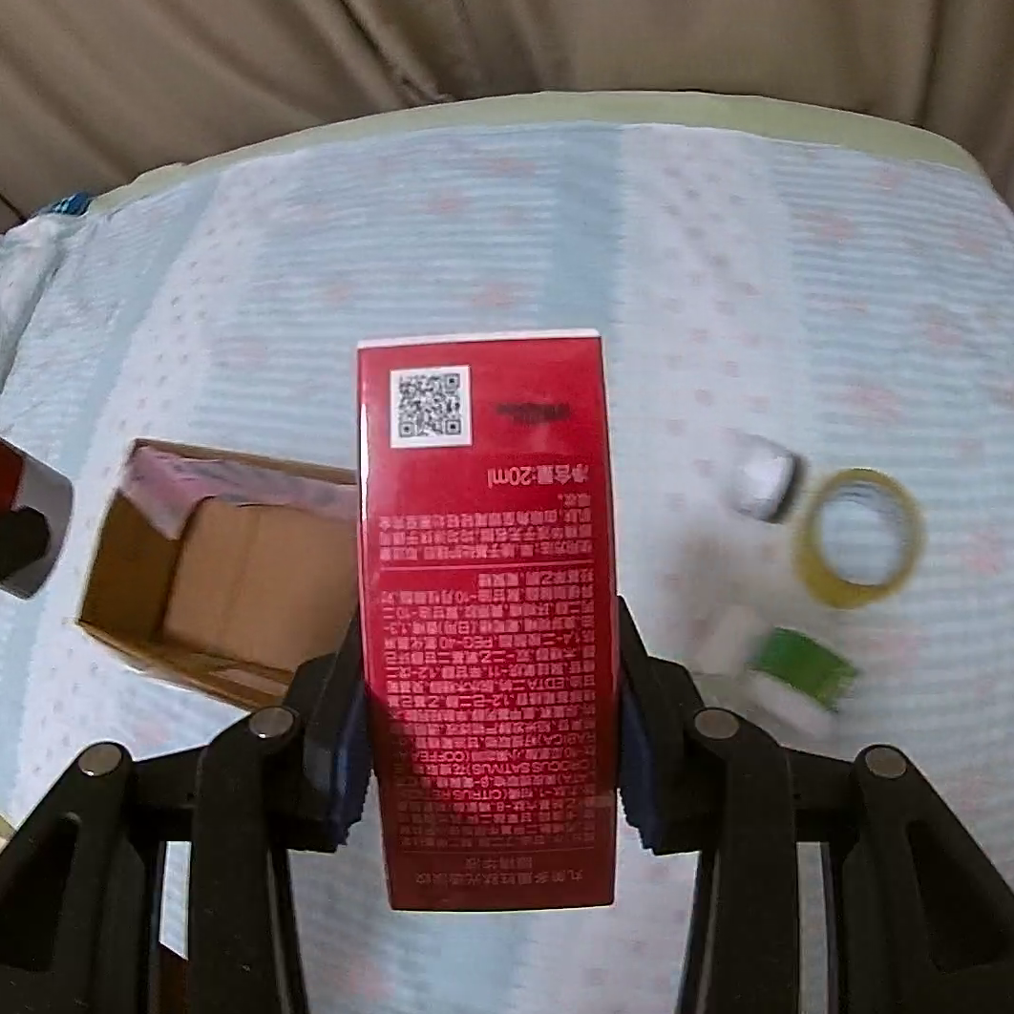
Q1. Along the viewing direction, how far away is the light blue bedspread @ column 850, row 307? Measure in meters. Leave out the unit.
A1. 0.451

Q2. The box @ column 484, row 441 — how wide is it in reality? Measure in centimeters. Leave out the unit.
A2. 4.0

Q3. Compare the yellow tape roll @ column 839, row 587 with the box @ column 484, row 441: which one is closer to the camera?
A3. box

